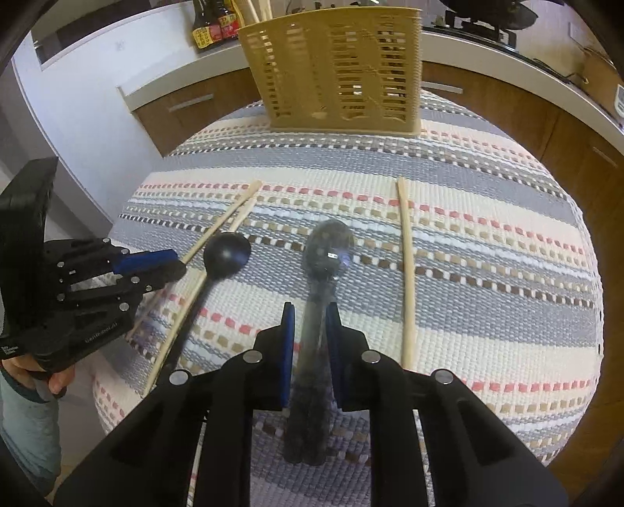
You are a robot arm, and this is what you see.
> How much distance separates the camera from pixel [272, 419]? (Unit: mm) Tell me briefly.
The estimated depth of pixel [272, 419] from the camera is 118 mm.
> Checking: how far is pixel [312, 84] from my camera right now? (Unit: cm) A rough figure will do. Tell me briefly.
Pixel [312, 84] lies at roughly 20 cm from the camera.
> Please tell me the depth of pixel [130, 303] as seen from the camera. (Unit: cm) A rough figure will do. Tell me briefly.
Looking through the camera, pixel [130, 303] is about 12 cm away.
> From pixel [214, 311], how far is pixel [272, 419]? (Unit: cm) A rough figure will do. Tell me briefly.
Measured point to point, pixel [214, 311] and pixel [272, 419] are 9 cm apart.
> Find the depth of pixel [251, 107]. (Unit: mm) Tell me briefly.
The distance from the camera to pixel [251, 107] is 342 mm.
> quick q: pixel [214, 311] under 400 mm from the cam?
yep
